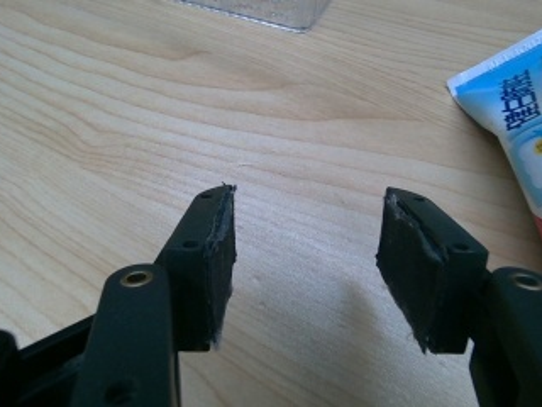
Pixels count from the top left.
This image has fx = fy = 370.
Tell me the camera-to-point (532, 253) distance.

Roughly 12.5 centimetres.

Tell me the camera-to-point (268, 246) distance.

Roughly 13.0 centimetres.

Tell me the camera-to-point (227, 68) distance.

Roughly 18.1 centimetres.

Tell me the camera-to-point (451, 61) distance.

Roughly 18.0 centimetres.

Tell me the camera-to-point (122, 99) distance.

Roughly 17.1 centimetres.

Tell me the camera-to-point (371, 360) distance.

Roughly 11.0 centimetres.

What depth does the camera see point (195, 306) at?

Roughly 7.3 centimetres.

